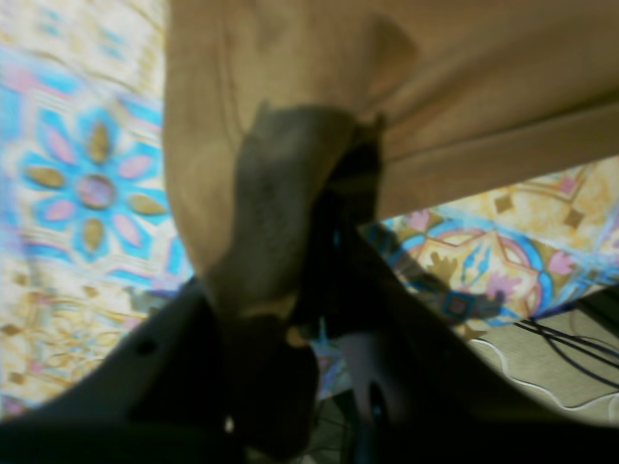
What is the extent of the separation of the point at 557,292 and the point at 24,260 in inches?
10.31

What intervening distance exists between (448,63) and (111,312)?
19.1 centimetres

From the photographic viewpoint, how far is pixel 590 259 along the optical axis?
167 millimetres

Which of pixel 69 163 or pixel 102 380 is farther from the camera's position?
pixel 69 163

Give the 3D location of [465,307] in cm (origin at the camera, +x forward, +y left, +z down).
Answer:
(17.7, -7.9, 3.8)

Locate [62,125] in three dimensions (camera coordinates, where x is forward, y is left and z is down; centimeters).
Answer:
(14.7, 10.5, -4.6)

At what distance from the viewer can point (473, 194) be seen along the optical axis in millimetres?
147

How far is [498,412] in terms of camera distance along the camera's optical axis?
0.167 ft

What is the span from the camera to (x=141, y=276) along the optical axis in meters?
0.171

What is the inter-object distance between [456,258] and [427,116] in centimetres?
7.1

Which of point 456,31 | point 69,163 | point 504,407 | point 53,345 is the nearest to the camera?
point 504,407

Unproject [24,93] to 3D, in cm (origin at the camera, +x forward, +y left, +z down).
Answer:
(14.4, 12.0, -5.8)

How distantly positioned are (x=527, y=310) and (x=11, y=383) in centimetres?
28.5

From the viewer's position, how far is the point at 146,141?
15.0 cm

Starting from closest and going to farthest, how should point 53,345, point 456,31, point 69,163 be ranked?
point 456,31 < point 69,163 < point 53,345

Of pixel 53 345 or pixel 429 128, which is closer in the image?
pixel 429 128

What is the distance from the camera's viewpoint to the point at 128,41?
0.452 feet

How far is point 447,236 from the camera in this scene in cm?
16.6

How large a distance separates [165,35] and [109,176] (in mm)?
65

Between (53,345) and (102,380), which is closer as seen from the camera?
(102,380)

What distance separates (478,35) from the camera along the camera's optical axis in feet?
0.415

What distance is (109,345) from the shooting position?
184 mm

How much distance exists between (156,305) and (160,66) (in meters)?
0.112
